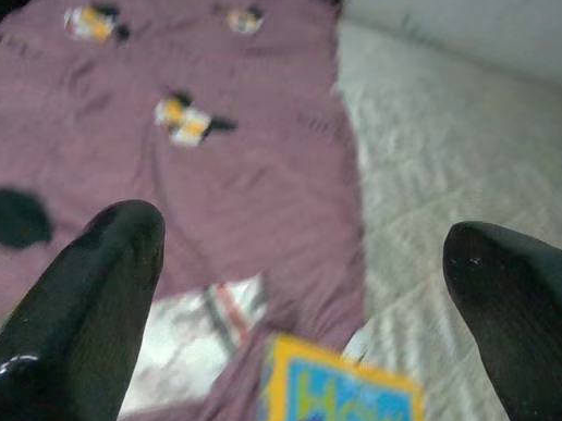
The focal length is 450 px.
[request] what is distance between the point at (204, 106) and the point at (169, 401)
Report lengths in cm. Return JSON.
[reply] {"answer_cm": 51}
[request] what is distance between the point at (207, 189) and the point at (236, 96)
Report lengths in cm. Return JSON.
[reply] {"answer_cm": 27}
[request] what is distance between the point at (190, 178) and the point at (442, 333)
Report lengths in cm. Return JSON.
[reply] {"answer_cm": 37}
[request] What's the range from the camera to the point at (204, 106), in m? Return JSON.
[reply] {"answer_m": 0.73}
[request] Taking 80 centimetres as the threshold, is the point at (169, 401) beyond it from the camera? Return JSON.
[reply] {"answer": false}
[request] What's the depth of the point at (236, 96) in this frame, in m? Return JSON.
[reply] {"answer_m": 0.79}
